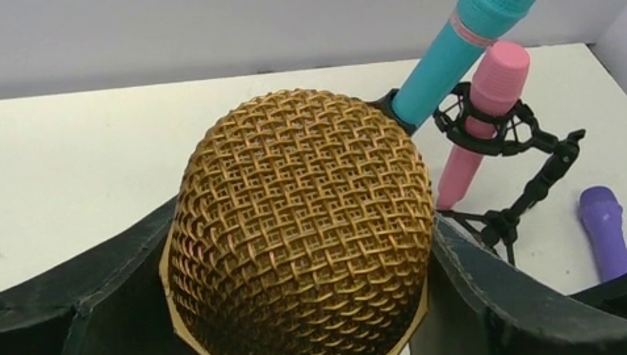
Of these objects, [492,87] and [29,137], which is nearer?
[492,87]

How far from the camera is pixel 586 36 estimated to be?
0.970 m

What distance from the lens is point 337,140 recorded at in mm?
97

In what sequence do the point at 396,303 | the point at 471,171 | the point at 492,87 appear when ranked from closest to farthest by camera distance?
the point at 396,303 < the point at 492,87 < the point at 471,171

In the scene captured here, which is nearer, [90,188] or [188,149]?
[90,188]

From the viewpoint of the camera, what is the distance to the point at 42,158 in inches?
24.13

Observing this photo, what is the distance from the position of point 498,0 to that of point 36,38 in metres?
0.487

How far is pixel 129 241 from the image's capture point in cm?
10.6

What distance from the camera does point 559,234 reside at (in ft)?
2.336

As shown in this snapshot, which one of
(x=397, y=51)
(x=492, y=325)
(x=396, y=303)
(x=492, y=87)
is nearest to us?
(x=492, y=325)

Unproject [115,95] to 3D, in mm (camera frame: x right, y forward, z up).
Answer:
(-237, 680, 99)

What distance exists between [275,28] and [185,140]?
0.180 m

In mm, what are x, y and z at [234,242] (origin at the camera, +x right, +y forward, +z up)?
(-13, 94, -10)

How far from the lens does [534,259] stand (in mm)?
674

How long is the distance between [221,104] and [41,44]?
0.212 m

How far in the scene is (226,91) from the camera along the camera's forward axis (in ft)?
2.374

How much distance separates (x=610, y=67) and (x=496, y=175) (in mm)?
418

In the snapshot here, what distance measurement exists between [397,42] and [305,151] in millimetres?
750

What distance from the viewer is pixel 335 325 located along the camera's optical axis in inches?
3.70

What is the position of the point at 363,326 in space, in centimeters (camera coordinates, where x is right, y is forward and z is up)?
(0.8, 9.6, -2.4)

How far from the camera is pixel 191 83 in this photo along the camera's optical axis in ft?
2.354

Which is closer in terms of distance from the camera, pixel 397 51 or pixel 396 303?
pixel 396 303

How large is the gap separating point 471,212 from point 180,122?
1.210 feet
